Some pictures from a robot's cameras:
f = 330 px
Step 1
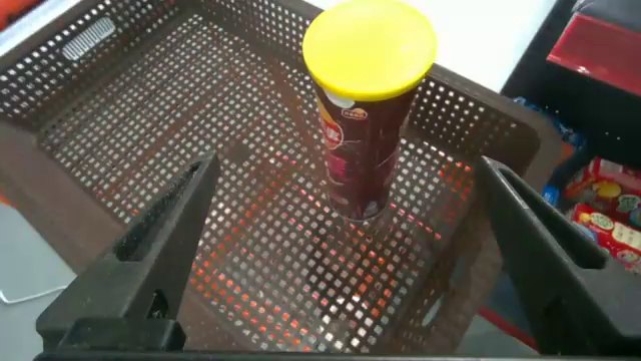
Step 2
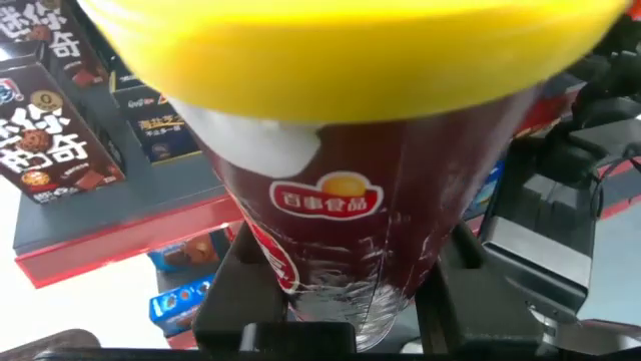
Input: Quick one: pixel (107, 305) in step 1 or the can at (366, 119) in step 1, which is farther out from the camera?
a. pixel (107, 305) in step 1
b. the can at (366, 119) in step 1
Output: b. the can at (366, 119) in step 1
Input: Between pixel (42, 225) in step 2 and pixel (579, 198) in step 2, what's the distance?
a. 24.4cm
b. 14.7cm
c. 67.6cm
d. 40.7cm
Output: c. 67.6cm
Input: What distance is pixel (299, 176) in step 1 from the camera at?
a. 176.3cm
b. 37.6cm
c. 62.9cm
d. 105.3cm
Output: b. 37.6cm
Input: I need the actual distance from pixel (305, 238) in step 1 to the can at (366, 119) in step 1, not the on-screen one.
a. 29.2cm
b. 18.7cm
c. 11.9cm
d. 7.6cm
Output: b. 18.7cm
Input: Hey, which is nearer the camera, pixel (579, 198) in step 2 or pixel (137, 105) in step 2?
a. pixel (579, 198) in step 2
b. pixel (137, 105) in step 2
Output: b. pixel (137, 105) in step 2
